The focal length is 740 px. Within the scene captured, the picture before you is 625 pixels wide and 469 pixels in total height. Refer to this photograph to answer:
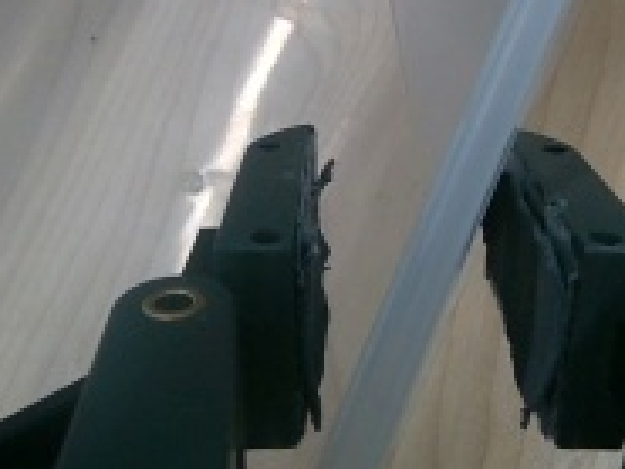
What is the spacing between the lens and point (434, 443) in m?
0.157

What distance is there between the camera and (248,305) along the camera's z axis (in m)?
0.082

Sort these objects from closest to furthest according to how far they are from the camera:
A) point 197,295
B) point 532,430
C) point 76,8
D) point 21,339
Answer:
1. point 197,295
2. point 532,430
3. point 21,339
4. point 76,8

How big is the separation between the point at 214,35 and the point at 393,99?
0.169ft

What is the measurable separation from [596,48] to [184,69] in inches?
4.11

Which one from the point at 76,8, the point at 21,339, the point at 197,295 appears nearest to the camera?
the point at 197,295

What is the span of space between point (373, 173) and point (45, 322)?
0.282 ft

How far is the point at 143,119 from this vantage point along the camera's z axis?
0.624ft

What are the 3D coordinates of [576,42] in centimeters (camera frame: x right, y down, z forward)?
(6.5, -4.8, 17.5)

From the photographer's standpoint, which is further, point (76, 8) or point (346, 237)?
point (76, 8)

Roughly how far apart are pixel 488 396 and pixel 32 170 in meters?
0.126

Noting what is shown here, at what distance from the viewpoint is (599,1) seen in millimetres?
177

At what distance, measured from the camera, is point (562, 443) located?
0.277ft

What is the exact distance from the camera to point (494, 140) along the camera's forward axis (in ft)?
0.255

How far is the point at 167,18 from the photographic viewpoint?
19.7cm

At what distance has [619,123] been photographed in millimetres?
168

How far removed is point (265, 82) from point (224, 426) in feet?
0.450

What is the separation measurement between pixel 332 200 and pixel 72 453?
12.2cm

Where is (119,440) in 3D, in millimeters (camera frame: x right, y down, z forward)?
(-15, 16, 60)

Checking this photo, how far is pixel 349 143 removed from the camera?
17.9 centimetres

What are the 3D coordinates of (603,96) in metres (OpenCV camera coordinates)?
(0.070, -0.033, 0.170)

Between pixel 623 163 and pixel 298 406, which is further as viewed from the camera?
pixel 623 163
